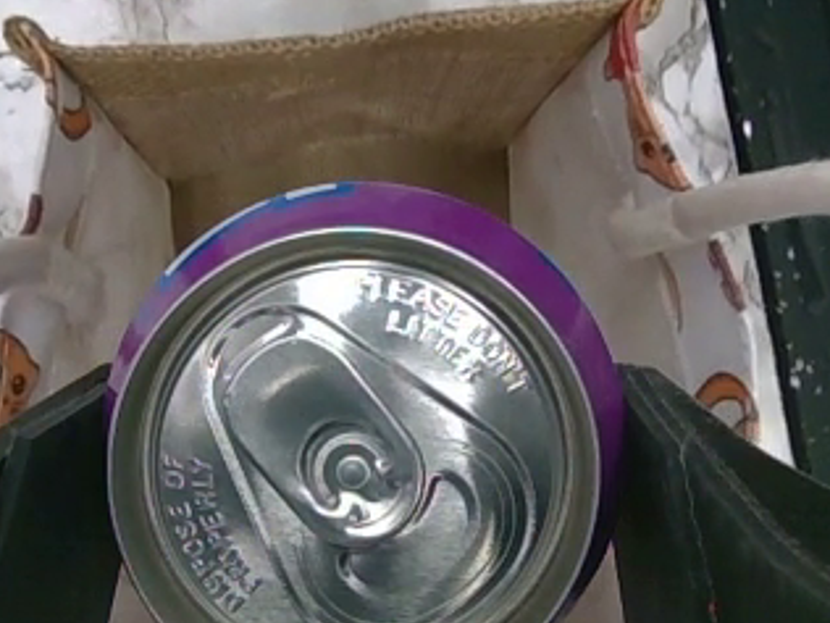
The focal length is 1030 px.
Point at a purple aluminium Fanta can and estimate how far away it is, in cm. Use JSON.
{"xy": [369, 387], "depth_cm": 11.3}
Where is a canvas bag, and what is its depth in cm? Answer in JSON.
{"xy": [521, 111], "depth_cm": 30.0}
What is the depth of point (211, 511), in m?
0.11
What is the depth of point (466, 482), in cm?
11.3
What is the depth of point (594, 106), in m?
0.24
